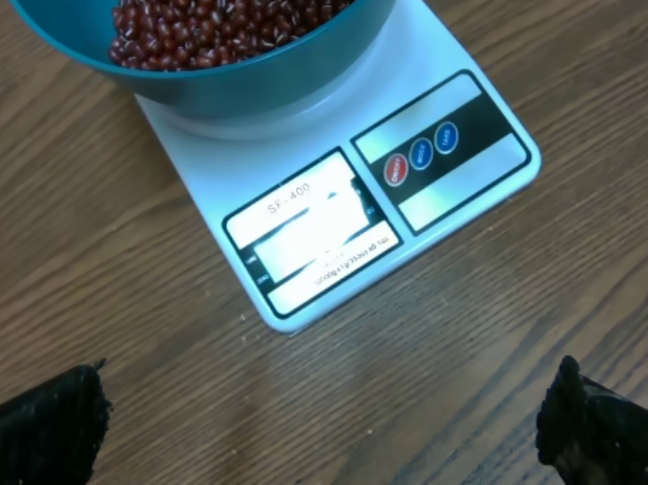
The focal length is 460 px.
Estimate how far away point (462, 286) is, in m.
0.22
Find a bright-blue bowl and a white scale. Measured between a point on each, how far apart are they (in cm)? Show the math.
Bright-blue bowl: at (63, 2), depth ≈ 18.9 cm
White scale: at (335, 184), depth ≈ 21.8 cm
Offset across the image ≈ 13.4 cm
Depth offset = 21.8 − 18.9 = 2.9 cm
Distance = √(offset across the image² + depth offset²) = √(13.4² + 2.9²) = 13.7 cm
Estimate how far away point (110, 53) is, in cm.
20.2
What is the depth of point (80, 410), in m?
0.09
